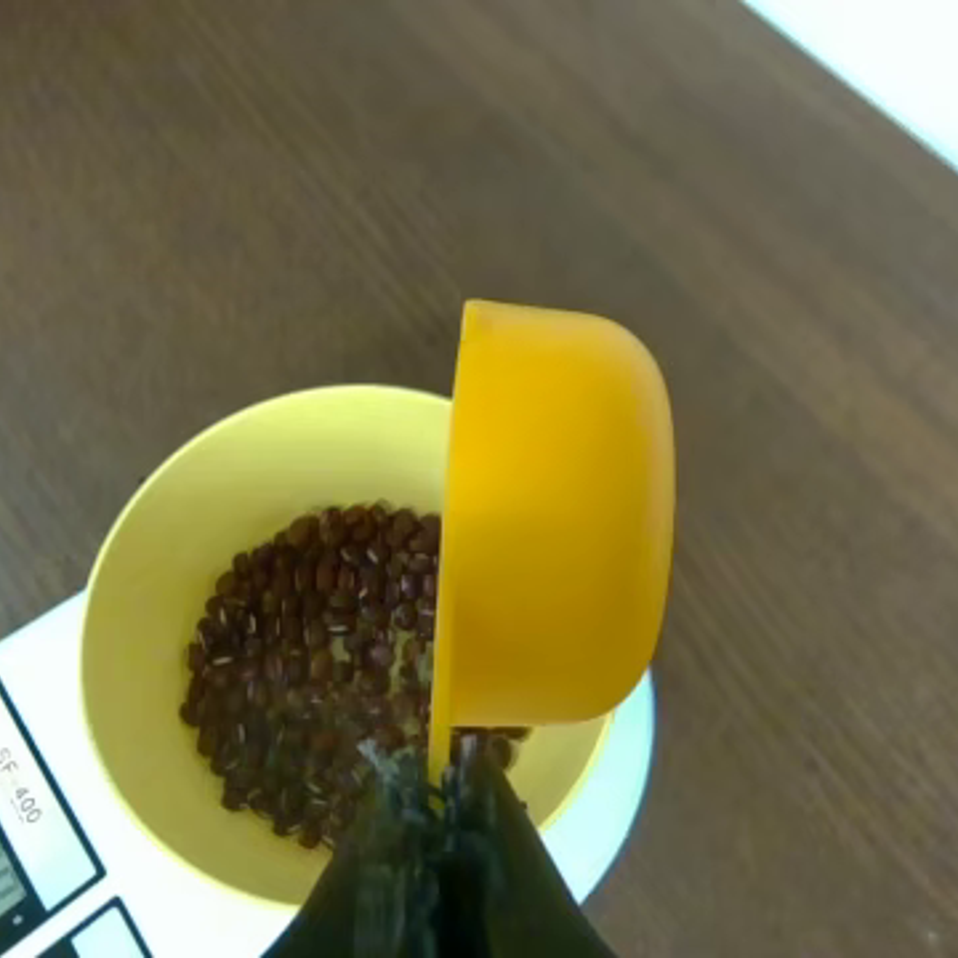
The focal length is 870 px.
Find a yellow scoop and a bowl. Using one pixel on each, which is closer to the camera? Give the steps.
Yellow scoop: at (554, 520), depth ≈ 9.6 cm
Bowl: at (142, 544), depth ≈ 20.3 cm
Depths: 9.6 < 20.3
Closer to the camera: yellow scoop
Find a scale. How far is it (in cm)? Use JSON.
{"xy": [33, 815], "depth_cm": 22.7}
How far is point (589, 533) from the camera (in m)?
0.096
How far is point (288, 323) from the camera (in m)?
0.326
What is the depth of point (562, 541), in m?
0.096
